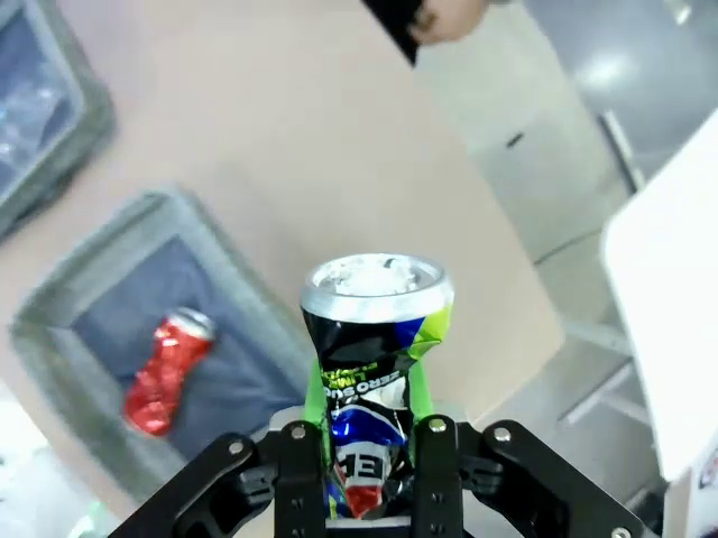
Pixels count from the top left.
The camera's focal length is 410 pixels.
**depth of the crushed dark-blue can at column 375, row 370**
11.4 cm

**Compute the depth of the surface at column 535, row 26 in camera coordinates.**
138.0 cm

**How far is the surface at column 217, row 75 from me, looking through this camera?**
36.0 cm

